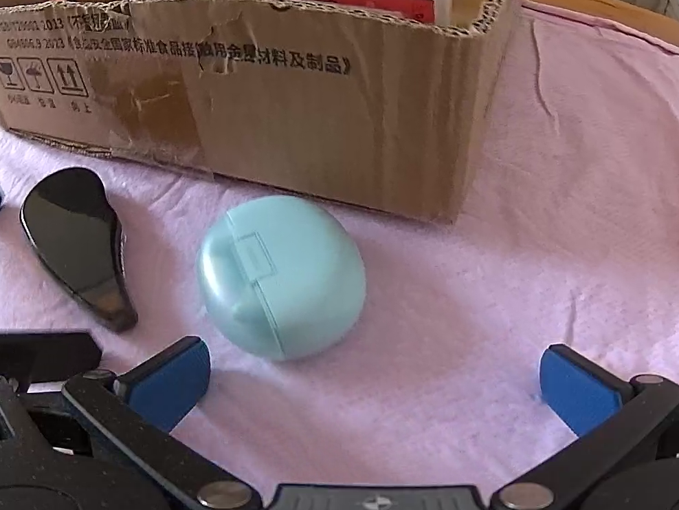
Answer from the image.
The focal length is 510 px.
Carrying the cloth at (600, 237) to the round blue case at (280, 275) means a horizontal move to the left in the frame.
For the paddle at (78, 244) to get to the cloth at (600, 237), it must be dragged across the image to the right.
Sliding the paddle at (78, 244) over to the box at (291, 78) would move it in the image in this vertical direction: up.
the on-screen vertical direction for getting the box at (291, 78) to the cloth at (600, 237) is down
Since the box at (291, 78) won't move, the paddle at (78, 244) must go to the right in the image to meet it.
